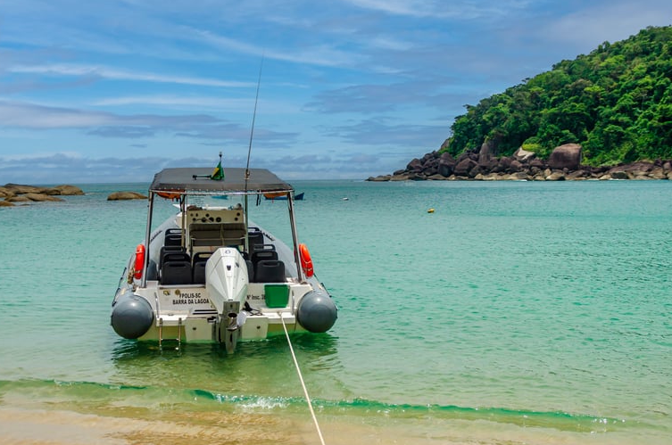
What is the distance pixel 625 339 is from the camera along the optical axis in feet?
33.0

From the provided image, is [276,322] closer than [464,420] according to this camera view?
No

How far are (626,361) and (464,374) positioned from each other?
7.60ft

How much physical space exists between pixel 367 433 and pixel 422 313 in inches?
222

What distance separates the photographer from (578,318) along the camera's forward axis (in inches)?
451

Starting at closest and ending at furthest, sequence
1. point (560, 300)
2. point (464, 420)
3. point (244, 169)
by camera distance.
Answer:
point (464, 420)
point (244, 169)
point (560, 300)

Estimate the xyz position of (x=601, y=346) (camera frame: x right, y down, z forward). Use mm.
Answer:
(3870, 1806, 9699)

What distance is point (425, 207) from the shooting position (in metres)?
50.2

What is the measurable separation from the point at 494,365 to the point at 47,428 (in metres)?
5.42

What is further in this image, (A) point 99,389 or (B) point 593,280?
(B) point 593,280

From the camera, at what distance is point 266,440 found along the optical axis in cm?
628

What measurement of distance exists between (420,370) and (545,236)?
729 inches

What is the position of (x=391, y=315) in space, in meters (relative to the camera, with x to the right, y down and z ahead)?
(0.99, 1.66, 11.90)

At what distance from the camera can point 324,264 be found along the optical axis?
1882 cm

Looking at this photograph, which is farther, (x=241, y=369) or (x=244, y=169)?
(x=244, y=169)

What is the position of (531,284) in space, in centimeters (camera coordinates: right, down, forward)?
(432, 138, 1473)

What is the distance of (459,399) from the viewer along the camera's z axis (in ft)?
24.7

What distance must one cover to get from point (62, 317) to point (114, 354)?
2979 millimetres

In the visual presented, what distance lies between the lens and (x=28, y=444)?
241 inches

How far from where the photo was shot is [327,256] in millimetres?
20676

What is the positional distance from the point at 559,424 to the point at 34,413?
547 centimetres

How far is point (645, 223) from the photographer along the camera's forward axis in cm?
3046

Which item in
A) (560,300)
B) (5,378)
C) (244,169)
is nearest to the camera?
(5,378)
